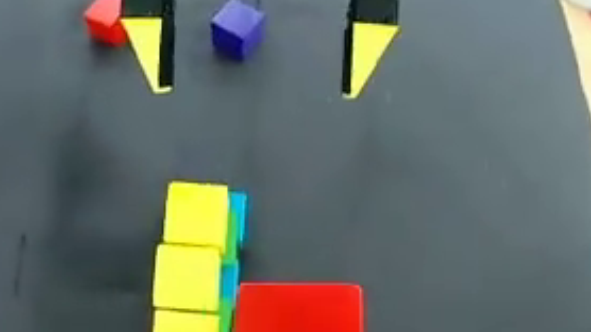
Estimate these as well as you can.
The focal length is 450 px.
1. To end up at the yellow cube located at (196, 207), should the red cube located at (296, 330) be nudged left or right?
Left.
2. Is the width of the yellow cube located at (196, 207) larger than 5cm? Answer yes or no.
No.
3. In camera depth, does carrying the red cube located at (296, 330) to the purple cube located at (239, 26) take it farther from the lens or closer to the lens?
Farther.
